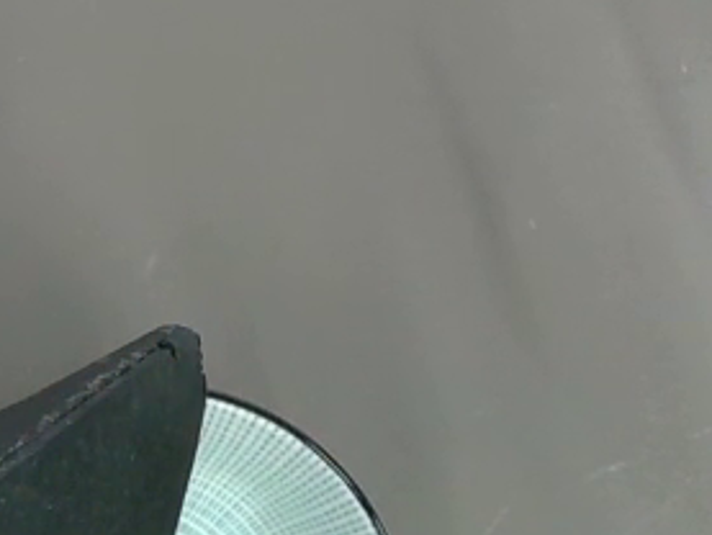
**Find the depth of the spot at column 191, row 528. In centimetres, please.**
Roughly 24.8 cm.

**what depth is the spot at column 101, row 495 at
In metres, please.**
Roughly 0.118 m.

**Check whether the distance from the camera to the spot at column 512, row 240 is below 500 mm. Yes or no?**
Yes.

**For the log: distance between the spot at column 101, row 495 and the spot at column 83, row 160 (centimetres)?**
Roughly 17.8 cm.

